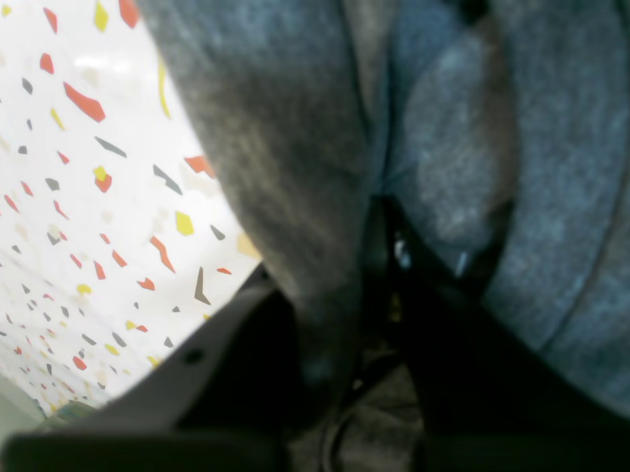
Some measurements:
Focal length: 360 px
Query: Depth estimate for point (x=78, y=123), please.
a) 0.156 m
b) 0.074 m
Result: a
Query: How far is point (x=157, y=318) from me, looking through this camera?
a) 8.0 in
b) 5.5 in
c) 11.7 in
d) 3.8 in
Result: a
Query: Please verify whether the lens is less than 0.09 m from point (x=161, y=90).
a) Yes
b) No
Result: b
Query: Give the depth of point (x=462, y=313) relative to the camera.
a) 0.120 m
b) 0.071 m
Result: b
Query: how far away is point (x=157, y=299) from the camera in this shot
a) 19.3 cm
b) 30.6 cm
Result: a
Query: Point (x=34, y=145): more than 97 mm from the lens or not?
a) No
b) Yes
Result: b
